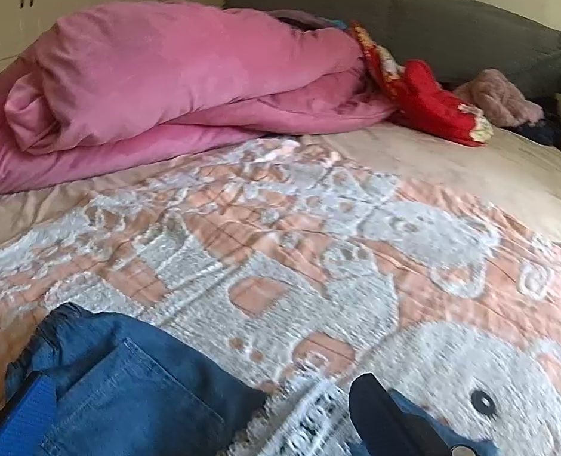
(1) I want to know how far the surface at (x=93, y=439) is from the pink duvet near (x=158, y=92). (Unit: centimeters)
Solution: 47.0
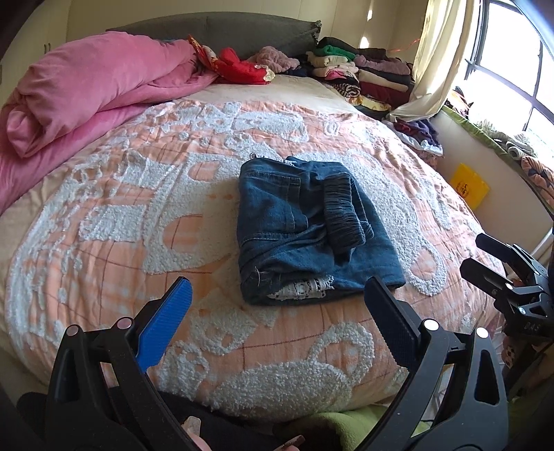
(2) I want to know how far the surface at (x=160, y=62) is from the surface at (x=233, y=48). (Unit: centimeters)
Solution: 140.7
